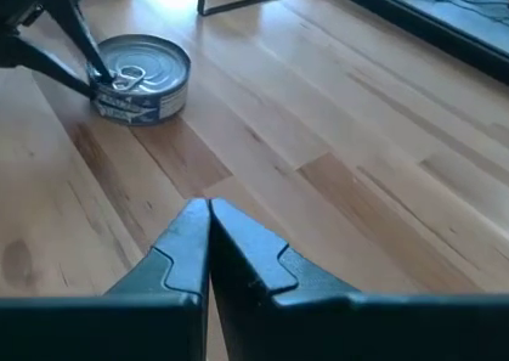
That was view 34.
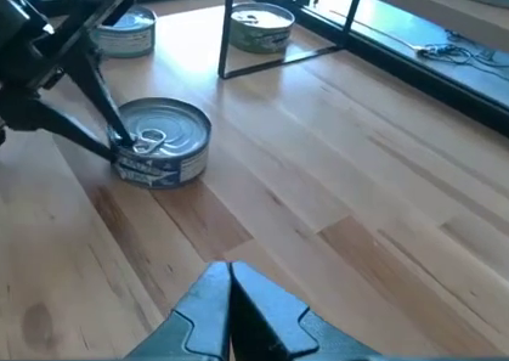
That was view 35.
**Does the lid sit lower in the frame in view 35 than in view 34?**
yes

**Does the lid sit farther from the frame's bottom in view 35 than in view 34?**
no

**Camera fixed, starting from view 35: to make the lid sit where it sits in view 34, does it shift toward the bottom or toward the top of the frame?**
toward the top

